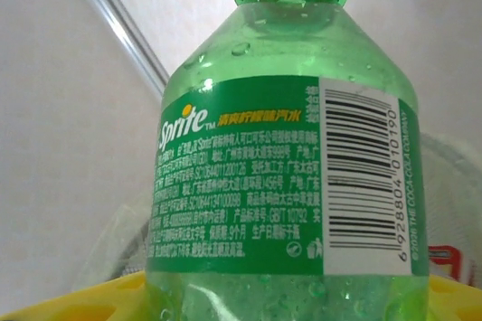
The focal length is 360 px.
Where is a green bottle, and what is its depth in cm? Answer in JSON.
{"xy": [287, 257], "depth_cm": 5.7}
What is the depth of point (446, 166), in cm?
22.0
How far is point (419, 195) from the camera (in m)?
0.076
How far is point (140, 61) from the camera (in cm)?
74.9
